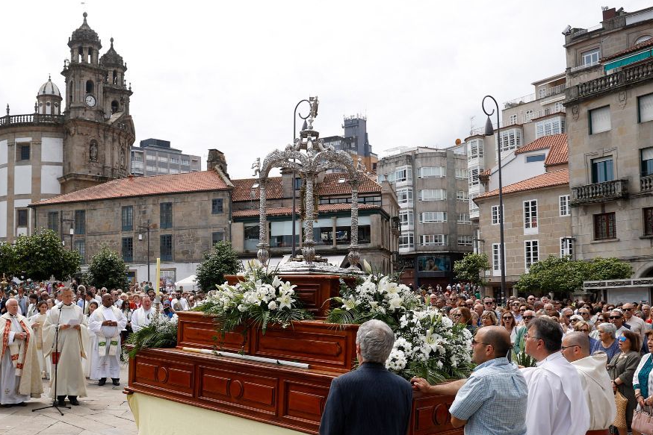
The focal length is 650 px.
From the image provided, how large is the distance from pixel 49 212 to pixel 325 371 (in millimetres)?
55332

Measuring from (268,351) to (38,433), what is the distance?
483 cm

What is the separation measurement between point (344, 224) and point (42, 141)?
30885mm

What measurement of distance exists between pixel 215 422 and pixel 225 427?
149 millimetres

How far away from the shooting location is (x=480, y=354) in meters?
4.12

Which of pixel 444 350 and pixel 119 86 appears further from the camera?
pixel 119 86

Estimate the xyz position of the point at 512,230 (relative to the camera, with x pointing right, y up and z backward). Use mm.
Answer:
(11721, -939, -43076)

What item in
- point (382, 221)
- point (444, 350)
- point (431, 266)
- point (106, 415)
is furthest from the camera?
point (431, 266)

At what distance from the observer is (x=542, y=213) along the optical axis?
41.4 m

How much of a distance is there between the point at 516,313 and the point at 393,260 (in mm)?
40558

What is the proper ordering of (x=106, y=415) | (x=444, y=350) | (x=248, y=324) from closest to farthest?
(x=444, y=350) → (x=248, y=324) → (x=106, y=415)

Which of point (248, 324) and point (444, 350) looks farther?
point (248, 324)

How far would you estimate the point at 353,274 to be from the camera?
6302 mm

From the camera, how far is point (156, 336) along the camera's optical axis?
7022 mm

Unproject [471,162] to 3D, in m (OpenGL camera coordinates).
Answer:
(13.39, 5.04, -63.14)

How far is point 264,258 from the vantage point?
293 inches

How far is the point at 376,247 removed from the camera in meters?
49.2

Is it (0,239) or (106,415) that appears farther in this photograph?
(0,239)

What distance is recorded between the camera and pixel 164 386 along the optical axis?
6.49m

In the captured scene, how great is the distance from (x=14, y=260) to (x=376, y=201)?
26.1 meters

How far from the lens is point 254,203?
51.1m

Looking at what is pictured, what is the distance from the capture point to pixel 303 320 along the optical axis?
5.78 meters

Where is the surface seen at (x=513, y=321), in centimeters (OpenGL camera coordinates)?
(399, -227, -1436)
